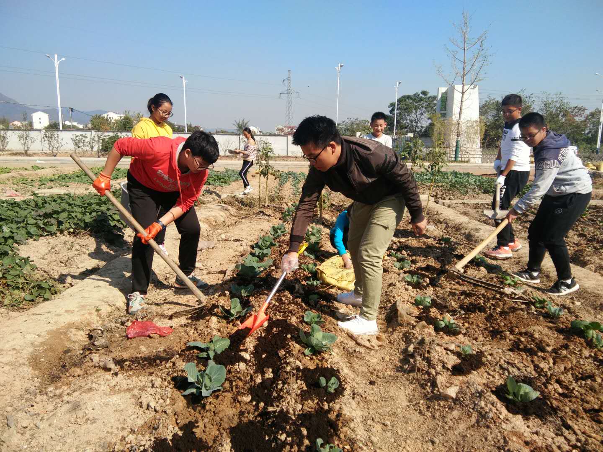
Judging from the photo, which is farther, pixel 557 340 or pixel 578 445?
pixel 557 340

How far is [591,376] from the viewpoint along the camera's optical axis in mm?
2471

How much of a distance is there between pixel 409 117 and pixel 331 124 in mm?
49274

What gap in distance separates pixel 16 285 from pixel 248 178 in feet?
33.7

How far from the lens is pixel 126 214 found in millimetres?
3021

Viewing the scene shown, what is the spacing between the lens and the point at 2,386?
217cm

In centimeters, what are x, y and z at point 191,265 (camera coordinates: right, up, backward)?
(-108, -38, -375)

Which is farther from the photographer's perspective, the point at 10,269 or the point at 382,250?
the point at 10,269

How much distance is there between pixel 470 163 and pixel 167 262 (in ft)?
91.3

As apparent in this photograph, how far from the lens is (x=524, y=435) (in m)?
1.96

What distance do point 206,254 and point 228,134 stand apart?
28.6 metres

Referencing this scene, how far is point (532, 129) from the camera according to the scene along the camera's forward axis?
3727mm

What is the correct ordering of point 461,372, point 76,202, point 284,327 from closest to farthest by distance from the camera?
point 461,372 → point 284,327 → point 76,202

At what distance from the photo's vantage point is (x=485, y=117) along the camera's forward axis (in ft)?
131

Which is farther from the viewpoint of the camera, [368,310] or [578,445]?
[368,310]

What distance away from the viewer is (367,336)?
2986 mm

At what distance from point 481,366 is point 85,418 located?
94.9 inches

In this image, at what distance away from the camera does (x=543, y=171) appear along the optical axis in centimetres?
373

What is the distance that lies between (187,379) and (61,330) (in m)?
1.19

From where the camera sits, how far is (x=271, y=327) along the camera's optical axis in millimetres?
2990

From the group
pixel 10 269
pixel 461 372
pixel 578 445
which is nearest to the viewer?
pixel 578 445

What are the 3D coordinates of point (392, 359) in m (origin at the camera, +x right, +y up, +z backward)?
(0.68, -0.98, -2.81)

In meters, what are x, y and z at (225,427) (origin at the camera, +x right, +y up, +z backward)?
(-0.41, -1.08, -2.04)
